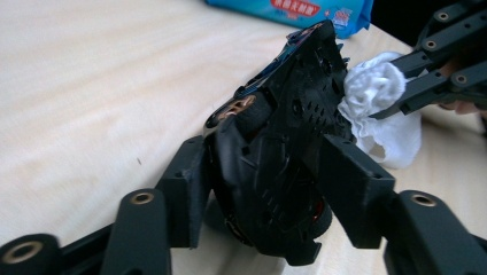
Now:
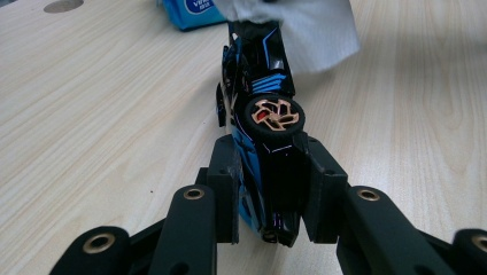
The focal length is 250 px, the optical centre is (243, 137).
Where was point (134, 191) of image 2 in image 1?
[119, 154]
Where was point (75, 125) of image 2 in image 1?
[59, 51]
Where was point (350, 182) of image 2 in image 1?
hidden
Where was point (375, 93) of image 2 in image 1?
hidden
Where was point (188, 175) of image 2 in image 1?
hidden
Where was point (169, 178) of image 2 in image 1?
[163, 152]
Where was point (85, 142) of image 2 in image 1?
[68, 76]
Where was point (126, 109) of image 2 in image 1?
[129, 59]
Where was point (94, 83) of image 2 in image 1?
[96, 15]
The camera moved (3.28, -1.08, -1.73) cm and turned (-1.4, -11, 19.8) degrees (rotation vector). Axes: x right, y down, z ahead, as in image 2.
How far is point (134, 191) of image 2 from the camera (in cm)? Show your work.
Same point in image 1: (119, 154)
Lens distortion: small
Corrected for the turn = (119, 154) rotated by (1.4, 11, -19.8) degrees = (184, 177)
Disparity in x = 184 - 134 = 50 px
Pixels from centre = 184 - 243 = -59 px
Depth = (focal length * move right - pixels from centre * move ahead) / disparity = (250 * 3.28 - (-59) * (-1.73)) / 50 = (820 - 102.07) / 50 = 717.93 / 50 = 14.4 cm
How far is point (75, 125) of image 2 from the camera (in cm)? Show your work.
Same point in image 1: (59, 51)
Lens distortion: small
Corrected for the turn = (59, 51) rotated by (1.4, 11, -19.8) degrees = (107, 107)
Disparity in x = 107 - 75 = 32 px
Pixels from centre = 107 - 243 = -136 px
Depth = (focal length * move right - pixels from centre * move ahead) / disparity = (250 * 3.28 - (-136) * (-1.73)) / 32 = (820 - 235.28) / 32 = 584.72 / 32 = 18.3 cm
